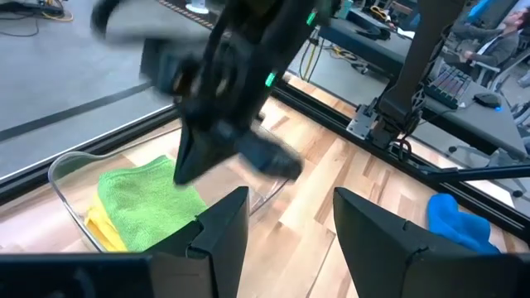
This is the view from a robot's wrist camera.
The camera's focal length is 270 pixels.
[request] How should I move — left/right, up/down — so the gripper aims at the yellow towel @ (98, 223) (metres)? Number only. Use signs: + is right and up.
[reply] [-0.197, -0.119]
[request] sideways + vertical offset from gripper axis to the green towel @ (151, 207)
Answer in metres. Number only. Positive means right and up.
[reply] [-0.143, -0.109]
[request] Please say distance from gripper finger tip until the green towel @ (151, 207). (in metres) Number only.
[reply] 0.247
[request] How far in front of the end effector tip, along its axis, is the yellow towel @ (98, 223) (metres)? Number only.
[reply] 0.151
